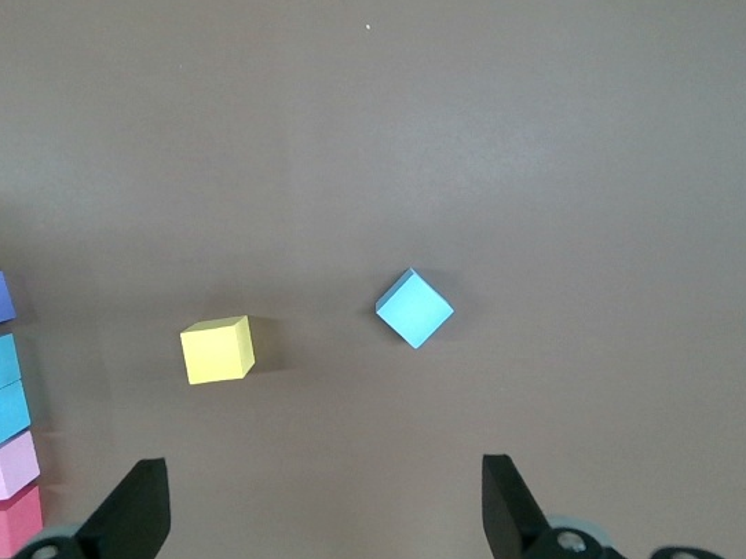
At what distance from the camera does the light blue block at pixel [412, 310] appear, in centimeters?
The depth is 57.8 cm.
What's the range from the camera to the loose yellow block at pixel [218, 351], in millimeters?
Somewhere near 587 mm.
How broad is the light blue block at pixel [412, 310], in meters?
About 0.067 m, judging by the image.
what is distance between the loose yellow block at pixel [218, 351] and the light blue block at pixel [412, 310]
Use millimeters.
~218 mm
